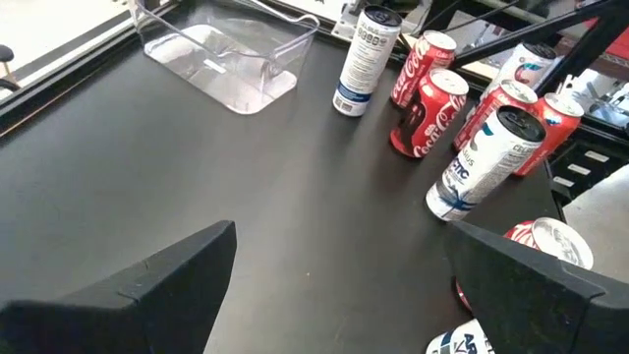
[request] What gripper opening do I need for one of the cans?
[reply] Close to 5.7 cm.
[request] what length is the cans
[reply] My estimate is 16.2 cm.
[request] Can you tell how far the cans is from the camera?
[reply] 34.6 cm, roughly.
